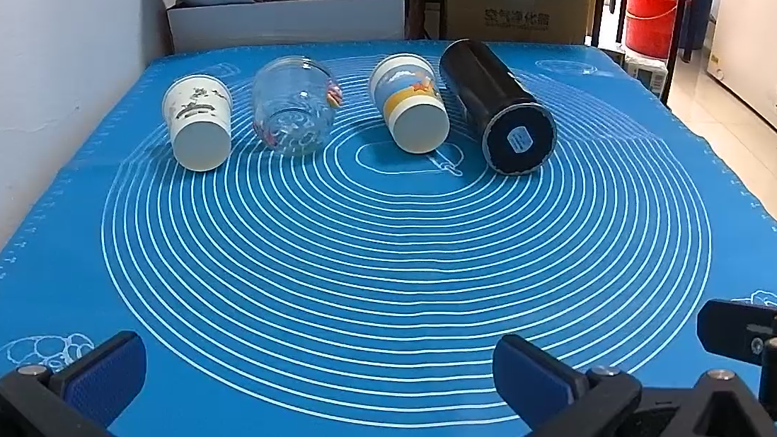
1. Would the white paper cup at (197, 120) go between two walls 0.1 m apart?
Yes
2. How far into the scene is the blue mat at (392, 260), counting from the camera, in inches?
13.8 in
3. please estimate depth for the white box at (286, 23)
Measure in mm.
733 mm
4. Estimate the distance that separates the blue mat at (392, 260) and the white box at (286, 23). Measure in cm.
49.9 cm
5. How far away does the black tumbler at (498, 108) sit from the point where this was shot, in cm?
40.0 cm
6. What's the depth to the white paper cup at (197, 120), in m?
0.428 m
